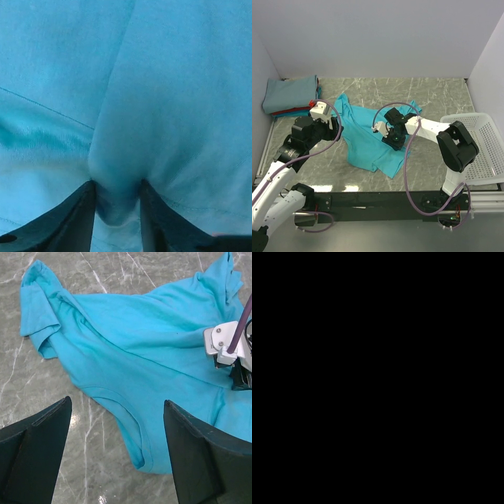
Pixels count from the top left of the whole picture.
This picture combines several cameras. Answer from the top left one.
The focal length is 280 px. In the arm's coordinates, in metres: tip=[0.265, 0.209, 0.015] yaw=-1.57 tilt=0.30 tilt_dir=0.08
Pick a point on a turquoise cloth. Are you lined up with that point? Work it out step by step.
Turquoise cloth: at (117, 190)
Where the gripper would land: (116, 187)
Offset right in the image ≈ 0.000 m
Offset up in the image ≈ 0.001 m
Image right, in the arm's axes = (cos(yaw), sin(yaw)) = (cos(-1.57), sin(-1.57)) = (0.001, -1.000)
Image up, in the arm's axes = (-sin(yaw), cos(yaw)) = (1.000, 0.001)
Move = offset right · image right + offset up · image up = 0.000 · (0.001, -1.000) + 0.001 · (1.000, 0.001) = (0.001, 0.000) m
Goal = tip + move = (0.265, 0.209) + (0.001, 0.000) = (0.266, 0.209) m
Length of the move = √(0.001² + 0.000²) = 0.001 m
Lined up (within 0.02 m)? 0.001 < 0.02, so yes
